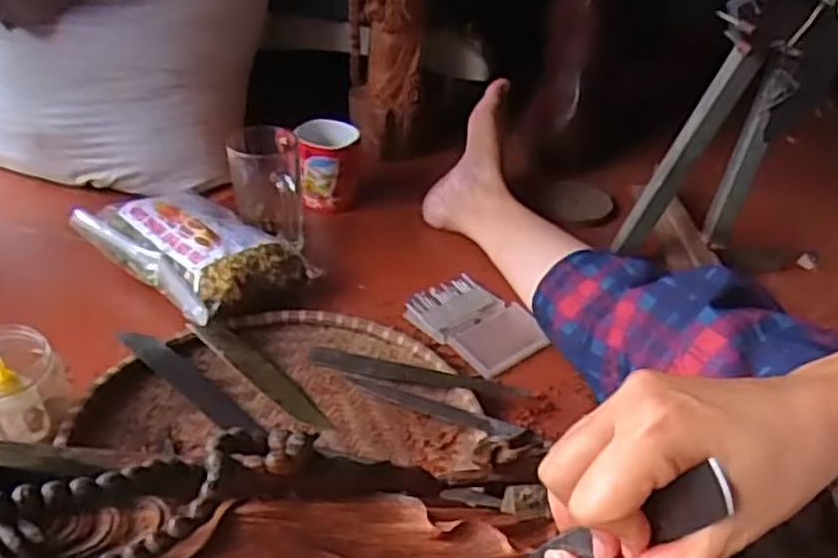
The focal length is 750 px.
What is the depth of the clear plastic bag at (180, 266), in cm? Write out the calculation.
Opposite edges: (71, 216), (317, 274)
Real size: about 26.8 cm
Size in the image = sqrt((317 - 71)^2 + (274 - 216)^2) = 253 px
Distance from the camera = focal length * real size / size in the image = 750 * 26.8 / 253 = 79.4 cm
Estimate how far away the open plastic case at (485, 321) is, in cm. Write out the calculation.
Opposite edges: (429, 288), (526, 359)
Real size: about 12.8 cm
Size in the image = sqrt((526 - 429)^2 + (359 - 288)^2) = 120 px
Distance from the camera = focal length * real size / size in the image = 750 * 12.8 / 120 = 80.0 cm
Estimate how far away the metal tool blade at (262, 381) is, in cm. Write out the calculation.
Opposite edges: (195, 324), (325, 430)
Real size: about 15.7 cm
Size in the image = sqrt((325 - 195)^2 + (430 - 324)^2) = 168 px
Distance from the camera = focal length * real size / size in the image = 750 * 15.7 / 168 = 70.1 cm
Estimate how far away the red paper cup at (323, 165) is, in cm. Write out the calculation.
Opposite edges: (327, 118), (327, 213)
Real size: about 11.8 cm
Size in the image = 213 - 118 = 95 px
Distance from the camera = focal length * real size / size in the image = 750 * 11.8 / 95 = 93.2 cm
